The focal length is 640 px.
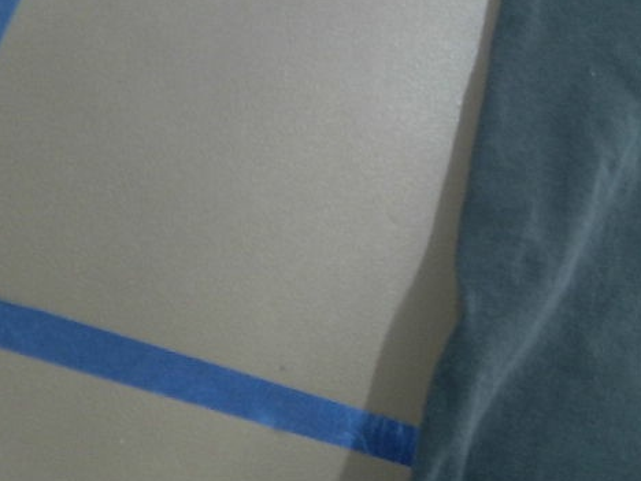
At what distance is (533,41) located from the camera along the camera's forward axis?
0.18 m

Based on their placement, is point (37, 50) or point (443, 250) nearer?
point (37, 50)

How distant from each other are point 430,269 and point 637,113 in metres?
0.08

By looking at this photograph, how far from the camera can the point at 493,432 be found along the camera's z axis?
0.535 ft

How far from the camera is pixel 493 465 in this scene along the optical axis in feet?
0.53

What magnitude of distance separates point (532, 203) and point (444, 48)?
49 mm

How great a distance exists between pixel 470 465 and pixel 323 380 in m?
0.04

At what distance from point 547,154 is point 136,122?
10.7cm

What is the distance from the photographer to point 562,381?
168mm

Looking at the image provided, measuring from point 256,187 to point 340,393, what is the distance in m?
0.06

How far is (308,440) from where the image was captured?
0.15m

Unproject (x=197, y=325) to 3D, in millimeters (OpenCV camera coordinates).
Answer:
(-28, 20, 149)

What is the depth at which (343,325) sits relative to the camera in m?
0.16

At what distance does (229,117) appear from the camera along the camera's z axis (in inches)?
6.13

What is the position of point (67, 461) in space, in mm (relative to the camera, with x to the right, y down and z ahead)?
(-54, 47, 139)

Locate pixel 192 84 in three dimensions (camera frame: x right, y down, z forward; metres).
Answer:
(-0.030, -0.037, 0.154)

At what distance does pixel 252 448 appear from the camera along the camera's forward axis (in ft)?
0.49

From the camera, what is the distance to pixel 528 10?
0.589 feet

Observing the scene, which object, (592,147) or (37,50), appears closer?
(37,50)

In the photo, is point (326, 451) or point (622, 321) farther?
point (622, 321)

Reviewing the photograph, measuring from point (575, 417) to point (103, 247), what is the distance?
0.13m
